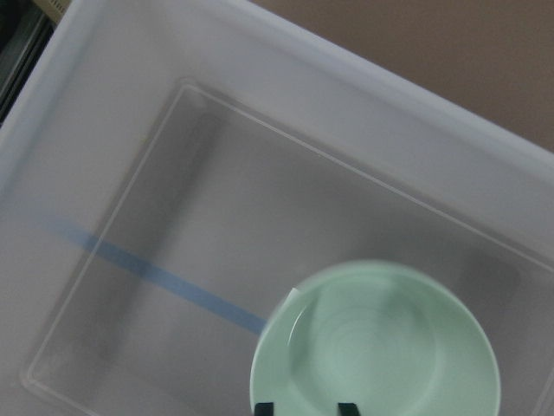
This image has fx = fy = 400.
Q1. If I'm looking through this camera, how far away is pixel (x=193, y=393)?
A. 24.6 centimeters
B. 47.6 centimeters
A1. A

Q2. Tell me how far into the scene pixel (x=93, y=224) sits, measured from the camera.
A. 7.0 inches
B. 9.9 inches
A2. B

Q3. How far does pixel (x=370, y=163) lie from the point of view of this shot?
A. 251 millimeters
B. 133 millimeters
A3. A

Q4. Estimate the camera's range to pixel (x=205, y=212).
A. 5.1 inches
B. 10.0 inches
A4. B

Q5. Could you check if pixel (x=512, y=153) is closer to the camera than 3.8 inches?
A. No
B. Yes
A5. A

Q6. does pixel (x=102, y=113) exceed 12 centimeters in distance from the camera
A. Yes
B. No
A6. A

